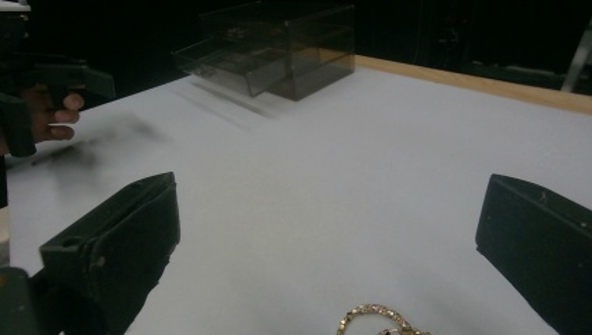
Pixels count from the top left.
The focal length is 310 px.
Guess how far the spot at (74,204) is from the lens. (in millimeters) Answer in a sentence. The camera sees the spot at (74,204) at a depth of 302 millimeters.
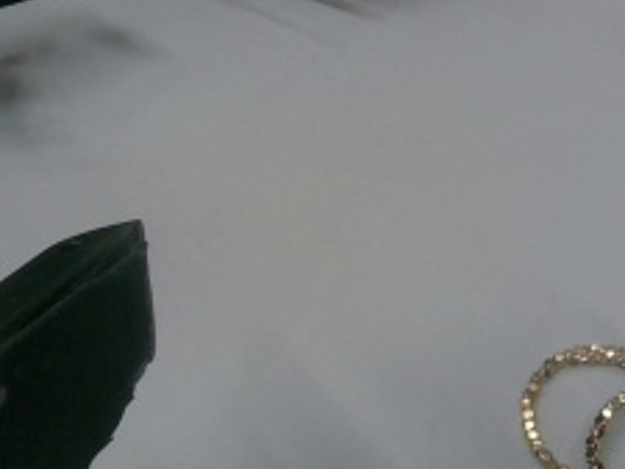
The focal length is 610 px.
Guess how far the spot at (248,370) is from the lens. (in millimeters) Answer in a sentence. The camera sees the spot at (248,370) at a depth of 184 millimeters.
